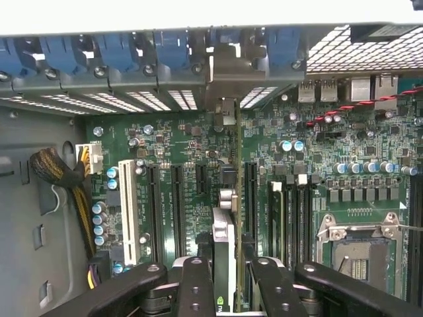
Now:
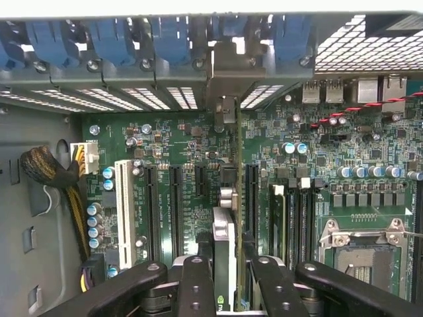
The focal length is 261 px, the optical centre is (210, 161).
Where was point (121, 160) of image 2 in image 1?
[124, 160]
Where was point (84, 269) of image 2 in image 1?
[90, 265]
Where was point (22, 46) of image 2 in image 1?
[33, 55]
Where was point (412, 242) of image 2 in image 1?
[406, 234]
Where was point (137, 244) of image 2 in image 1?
[141, 241]
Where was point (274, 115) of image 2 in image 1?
[271, 114]
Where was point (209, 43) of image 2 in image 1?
[207, 50]
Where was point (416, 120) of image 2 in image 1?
[409, 117]
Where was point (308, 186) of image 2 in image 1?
[306, 182]
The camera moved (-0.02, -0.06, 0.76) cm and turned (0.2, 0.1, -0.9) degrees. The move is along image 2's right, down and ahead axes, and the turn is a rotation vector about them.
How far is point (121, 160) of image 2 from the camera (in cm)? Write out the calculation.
In image 1: (124, 160)
Lens distortion: small
With the camera's turn undone = (124, 160) rotated by (-0.2, -0.1, 0.9) degrees = (124, 160)
Parallax in x = 124 − 121 = 3 px, too small to triangulate
Estimated depth ≈ 20.5 cm
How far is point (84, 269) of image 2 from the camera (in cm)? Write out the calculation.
In image 1: (90, 265)
Lens distortion: small
With the camera's turn undone = (90, 265) rotated by (-0.2, -0.1, 0.9) degrees = (88, 264)
Parallax in y = 264 − 269 = -5 px, too small to triangulate
Estimated depth ≈ 19.7 cm
